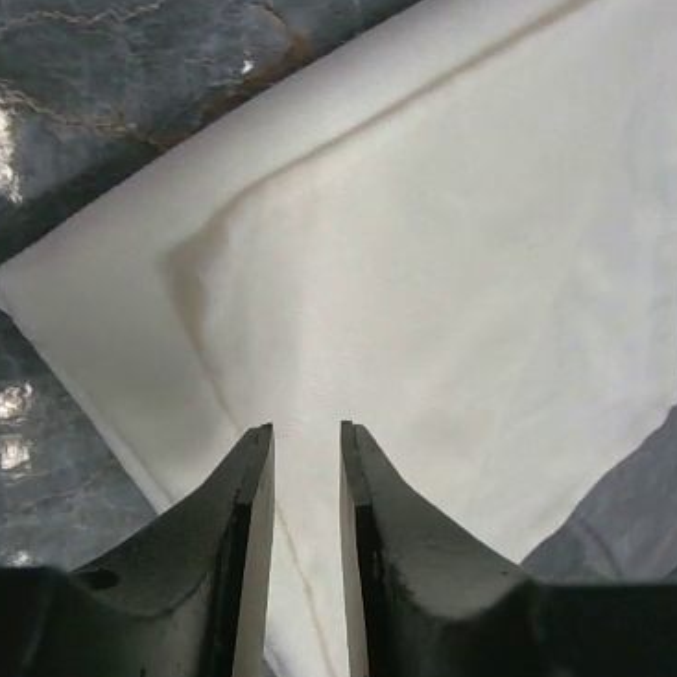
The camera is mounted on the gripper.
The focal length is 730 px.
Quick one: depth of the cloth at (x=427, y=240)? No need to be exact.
20 cm
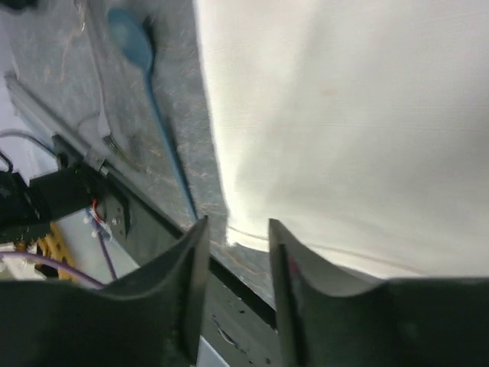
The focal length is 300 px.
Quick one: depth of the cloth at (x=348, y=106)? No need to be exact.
14 cm
